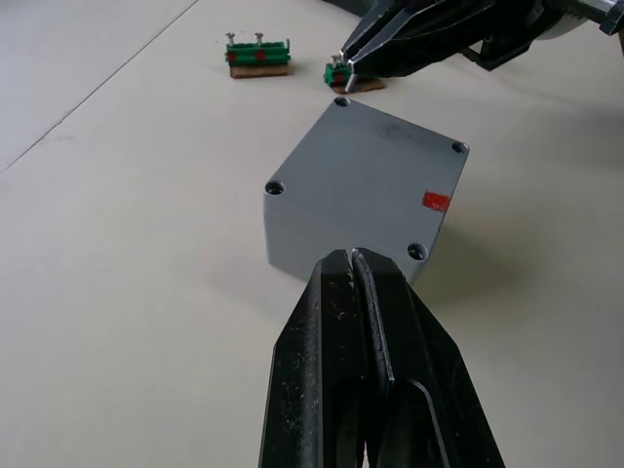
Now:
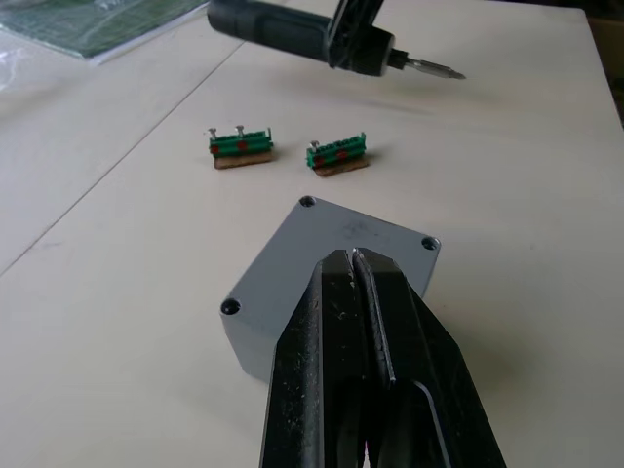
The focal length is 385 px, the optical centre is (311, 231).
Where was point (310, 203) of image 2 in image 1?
[344, 104]
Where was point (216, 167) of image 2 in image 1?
[232, 75]
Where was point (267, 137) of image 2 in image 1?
[285, 49]
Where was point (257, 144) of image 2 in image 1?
[275, 55]
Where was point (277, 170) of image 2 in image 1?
[293, 84]
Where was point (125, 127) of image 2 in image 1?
[130, 27]
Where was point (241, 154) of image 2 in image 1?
[258, 64]
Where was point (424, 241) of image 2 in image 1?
[454, 146]
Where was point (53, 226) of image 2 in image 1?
[62, 121]
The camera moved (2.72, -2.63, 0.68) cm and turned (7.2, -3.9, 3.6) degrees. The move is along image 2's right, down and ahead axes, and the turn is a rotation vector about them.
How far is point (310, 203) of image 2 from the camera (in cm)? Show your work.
Match in image 1: (344, 104)
Lens distortion: small
Without the rotation = (344, 104) rotated by (-7.2, 3.9, -3.6) degrees = (363, 152)
Shift in x = 363 - 310 = 53 px
Pixels from centre = 363 - 311 = 52 px
Depth = (focal length * move right - pixels from centre * move ahead) / shift = (385 * 2.72 - 52 * 0.68) / 53 = (1047.2 - 35.36) / 53 = 1011.84 / 53 = 19.1 cm
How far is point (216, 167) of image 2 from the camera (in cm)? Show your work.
Match in image 1: (232, 75)
Lens distortion: small
Without the rotation = (232, 75) rotated by (-7.2, 3.9, -3.6) degrees = (254, 134)
Shift in x = 254 - 216 = 38 px
Pixels from centre = 254 - 311 = -57 px
Depth = (focal length * move right - pixels from centre * move ahead) / shift = (385 * 2.72 - (-57) * 0.68) / 38 = (1047.2 - (-38.76)) / 38 = 1085.96 / 38 = 28.6 cm
